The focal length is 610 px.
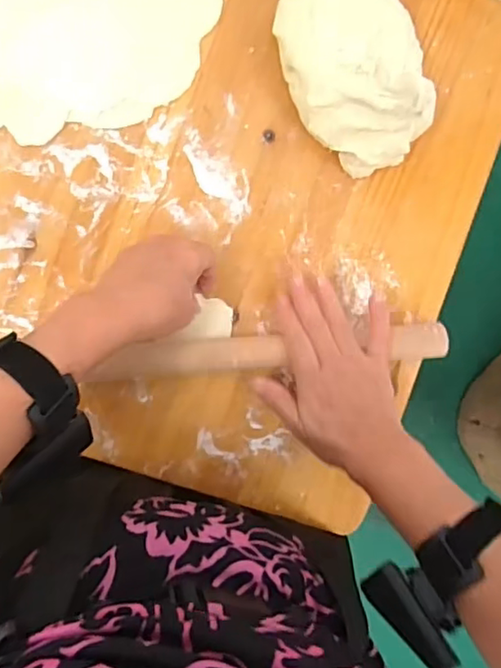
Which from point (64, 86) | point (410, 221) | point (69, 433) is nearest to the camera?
point (69, 433)

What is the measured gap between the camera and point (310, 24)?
0.428m

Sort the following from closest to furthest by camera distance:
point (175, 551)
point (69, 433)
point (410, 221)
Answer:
1. point (175, 551)
2. point (69, 433)
3. point (410, 221)

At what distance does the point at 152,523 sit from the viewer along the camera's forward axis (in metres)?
0.363

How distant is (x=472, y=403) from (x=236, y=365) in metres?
0.968

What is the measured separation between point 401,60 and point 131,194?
0.738ft

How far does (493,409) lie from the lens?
1216 millimetres

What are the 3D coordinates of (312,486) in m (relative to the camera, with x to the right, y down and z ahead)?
(0.050, 0.127, 0.522)

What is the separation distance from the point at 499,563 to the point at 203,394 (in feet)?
0.772

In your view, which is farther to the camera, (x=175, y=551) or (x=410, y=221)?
(x=410, y=221)

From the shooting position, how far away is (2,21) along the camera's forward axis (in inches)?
16.67

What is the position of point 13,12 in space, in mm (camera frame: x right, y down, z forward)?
(-175, -237, 423)

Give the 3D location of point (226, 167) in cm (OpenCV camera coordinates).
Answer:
(-2.0, -13.5, 48.2)

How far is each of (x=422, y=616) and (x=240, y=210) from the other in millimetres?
315

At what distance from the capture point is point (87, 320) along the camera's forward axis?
1.175 feet

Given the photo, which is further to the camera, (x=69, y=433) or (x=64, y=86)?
(x=64, y=86)

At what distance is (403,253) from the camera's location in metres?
0.514

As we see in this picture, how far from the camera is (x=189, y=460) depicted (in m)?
0.501

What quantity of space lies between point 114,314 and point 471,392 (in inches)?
43.80

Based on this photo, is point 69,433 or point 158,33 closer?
point 69,433

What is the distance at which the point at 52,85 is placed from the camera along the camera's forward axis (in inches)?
17.47

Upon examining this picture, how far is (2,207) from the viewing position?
0.453 metres

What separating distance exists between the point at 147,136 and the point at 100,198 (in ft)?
0.199
